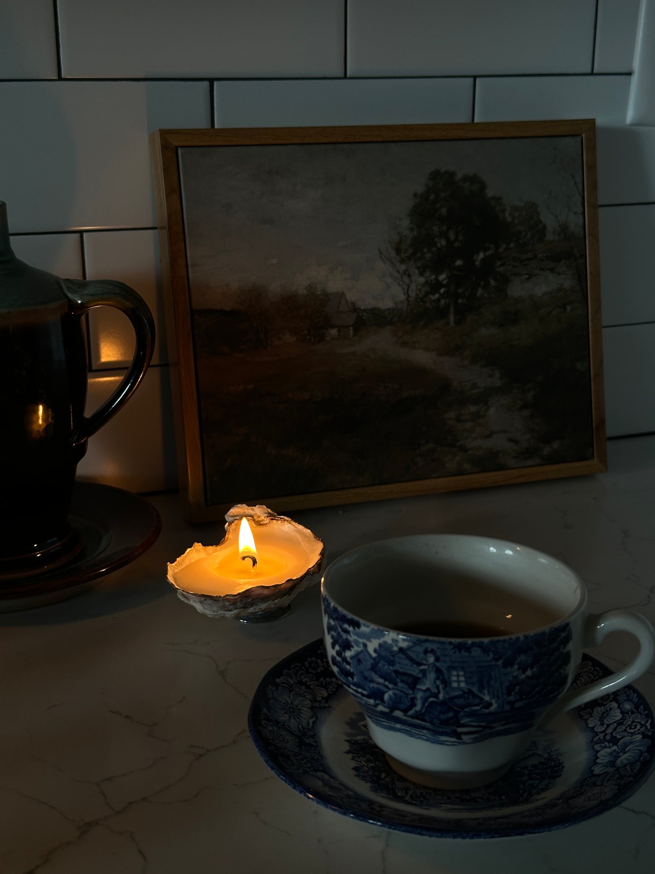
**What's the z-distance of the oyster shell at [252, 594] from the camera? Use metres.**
Looks like 0.548 metres.

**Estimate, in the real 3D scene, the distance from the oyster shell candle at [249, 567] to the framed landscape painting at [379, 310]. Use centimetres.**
Best guess: 17.0 centimetres.

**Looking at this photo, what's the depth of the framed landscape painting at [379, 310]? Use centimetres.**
It's roughly 68.0 centimetres from the lens.

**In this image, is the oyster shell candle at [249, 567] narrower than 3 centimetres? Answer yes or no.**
No.

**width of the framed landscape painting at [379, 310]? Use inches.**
About 9.1 inches.

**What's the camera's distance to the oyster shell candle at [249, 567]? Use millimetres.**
Roughly 589 millimetres.

